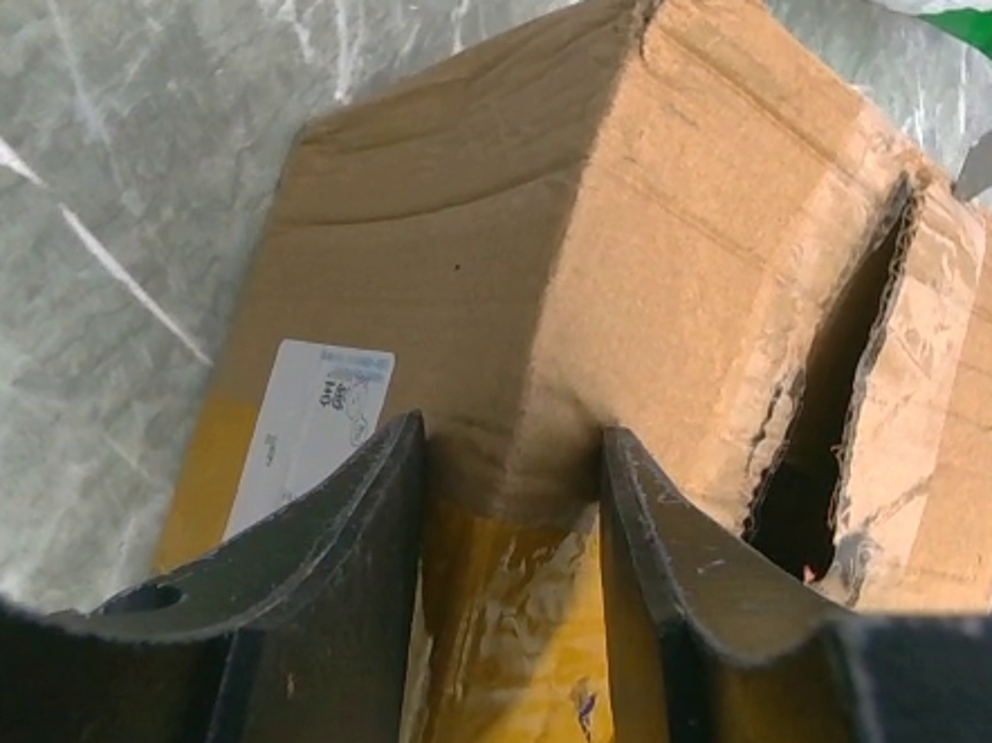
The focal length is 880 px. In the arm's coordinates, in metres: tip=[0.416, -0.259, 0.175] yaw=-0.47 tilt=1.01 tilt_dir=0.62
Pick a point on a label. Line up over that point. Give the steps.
Label: at (324, 393)
Spot straight below the gripper: (514, 442)
Gap right in the picture ≈ -0.013 m
Gap up in the picture ≈ 0.005 m
Picture right, in the arm's axes = (cos(yaw), sin(yaw)) = (cos(-0.47), sin(-0.47)) = (0.892, -0.453)
Picture up, in the arm's axes = (-sin(yaw), cos(yaw)) = (0.453, 0.892)
Move = gap right × picture right + gap up × picture up = -0.013 × (0.892, -0.453) + 0.005 × (0.453, 0.892) = (-0.009, 0.010) m
Target = tip + move = (0.416, -0.259) + (-0.009, 0.010) = (0.407, -0.249) m
Length of the move = √((-0.009)² + 0.010²) = 0.013 m
Lined up to begin with (within 0.02 m)? 0.013 < 0.02, so yes
